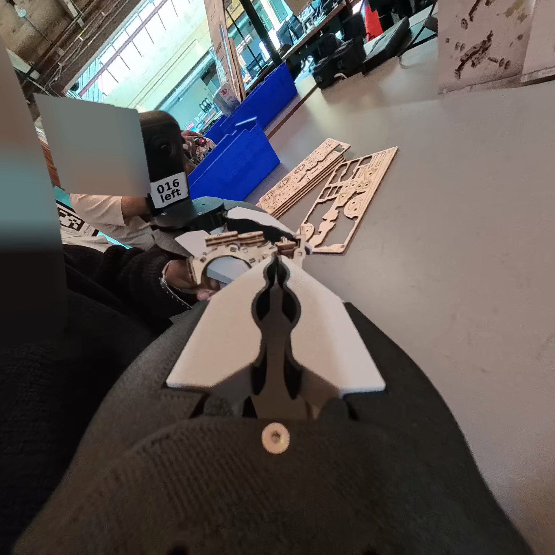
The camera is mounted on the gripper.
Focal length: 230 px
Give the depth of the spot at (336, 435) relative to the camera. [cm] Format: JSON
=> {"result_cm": 5.0}
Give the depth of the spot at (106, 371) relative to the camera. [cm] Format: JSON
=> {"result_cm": 23.6}
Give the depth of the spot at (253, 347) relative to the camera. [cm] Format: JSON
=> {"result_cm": 7.5}
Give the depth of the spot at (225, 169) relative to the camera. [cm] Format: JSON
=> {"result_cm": 50.4}
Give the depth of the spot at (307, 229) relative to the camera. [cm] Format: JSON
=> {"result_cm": 30.5}
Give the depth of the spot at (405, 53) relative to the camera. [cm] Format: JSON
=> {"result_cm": 45.1}
